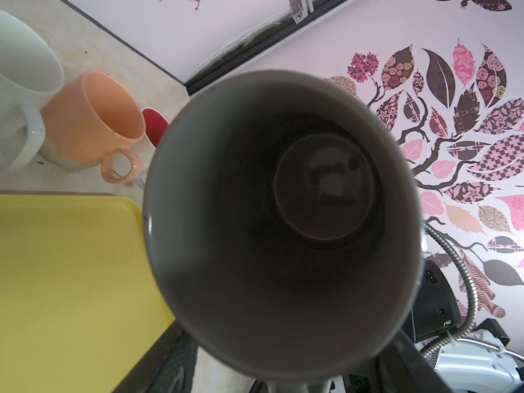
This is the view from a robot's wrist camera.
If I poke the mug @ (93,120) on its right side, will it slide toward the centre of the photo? no
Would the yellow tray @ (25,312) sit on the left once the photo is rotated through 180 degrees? no
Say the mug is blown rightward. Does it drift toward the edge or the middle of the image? the middle
